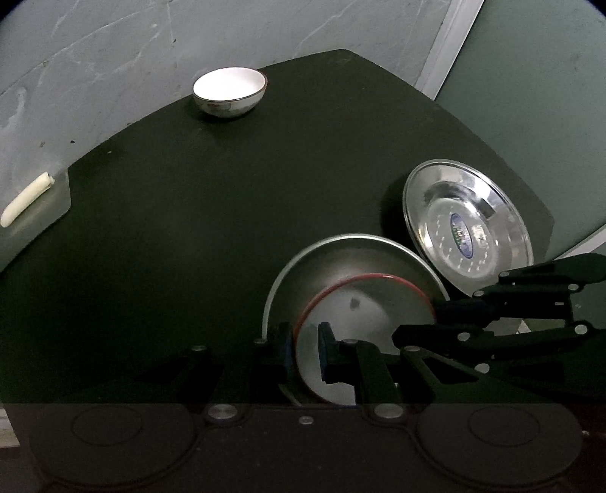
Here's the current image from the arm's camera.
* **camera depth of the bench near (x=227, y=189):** 23.2 cm
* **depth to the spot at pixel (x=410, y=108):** 34.3 cm
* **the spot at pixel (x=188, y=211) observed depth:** 21.6 cm
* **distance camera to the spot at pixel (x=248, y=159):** 25.1 cm
